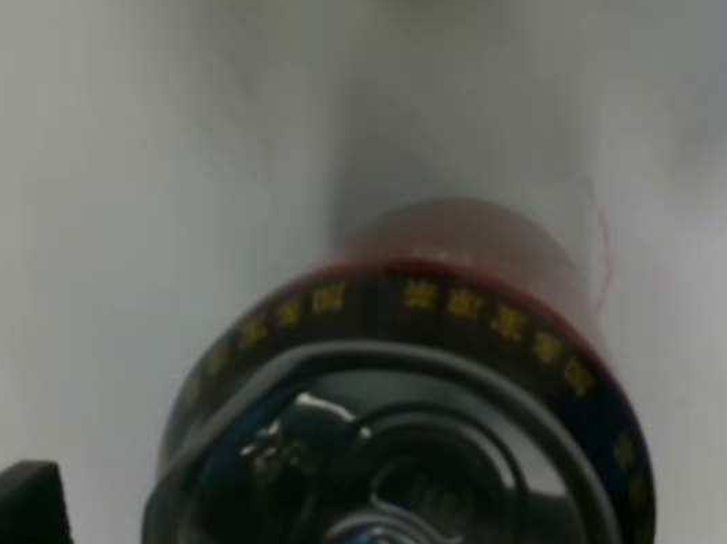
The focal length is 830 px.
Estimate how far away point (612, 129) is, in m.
0.188
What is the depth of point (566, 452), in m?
0.090
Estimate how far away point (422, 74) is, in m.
0.191
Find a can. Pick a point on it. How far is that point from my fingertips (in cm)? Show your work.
Where the fingertips would meet: at (409, 524), depth ≈ 12.0 cm
Can: at (403, 440), depth ≈ 9.1 cm
Ahead = object depth - fingertip depth = 9.1 - 12.0 = -2.9 cm
Right of the fingertips ≈ -0.1 cm
Down from the fingertips ≈ -1.6 cm
Distance = √(ahead² + right² + down²) = √((-2.9)² + (-0.1)² + (-1.6)²) = 3.3 cm
